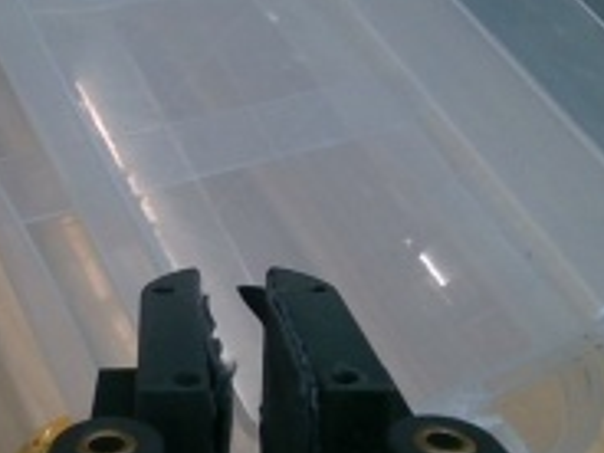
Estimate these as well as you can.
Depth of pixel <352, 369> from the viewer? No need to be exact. About 8 cm.
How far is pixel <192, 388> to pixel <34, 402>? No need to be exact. I get 19 cm.
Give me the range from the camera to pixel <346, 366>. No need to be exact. Depth: 8 cm.
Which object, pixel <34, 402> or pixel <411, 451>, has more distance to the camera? The more distant is pixel <34, 402>.
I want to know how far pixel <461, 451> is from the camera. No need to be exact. Somewhere near 7 cm.
